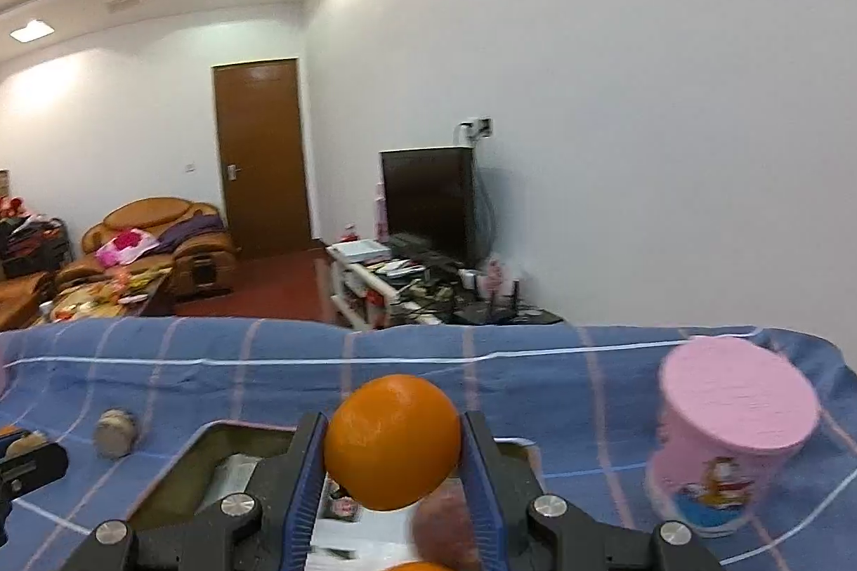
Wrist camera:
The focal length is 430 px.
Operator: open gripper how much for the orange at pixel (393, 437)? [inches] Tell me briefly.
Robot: Looks like 1.5 inches.
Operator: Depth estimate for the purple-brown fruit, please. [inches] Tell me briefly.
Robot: Estimated at 7.1 inches.
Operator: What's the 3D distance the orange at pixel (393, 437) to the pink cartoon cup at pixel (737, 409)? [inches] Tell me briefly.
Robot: 7.3 inches or so.
